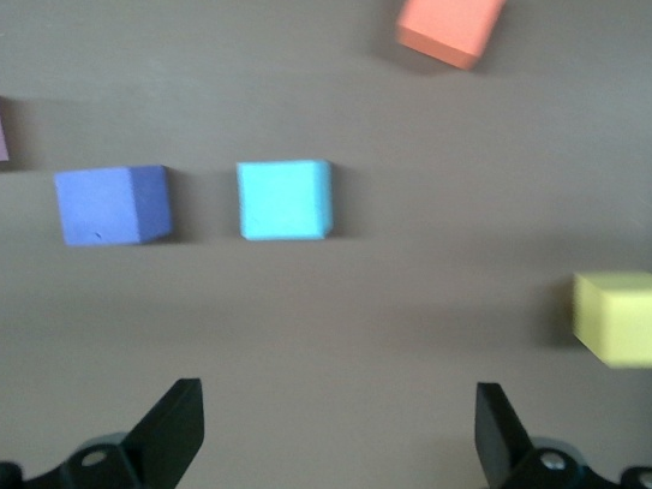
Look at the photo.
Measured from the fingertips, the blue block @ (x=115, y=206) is 29 cm away.
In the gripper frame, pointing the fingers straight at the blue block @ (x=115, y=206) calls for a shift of 19 cm to the left and 5 cm up.
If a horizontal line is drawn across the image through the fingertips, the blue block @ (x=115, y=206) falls above it.
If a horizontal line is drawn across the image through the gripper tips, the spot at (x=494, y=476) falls below it.
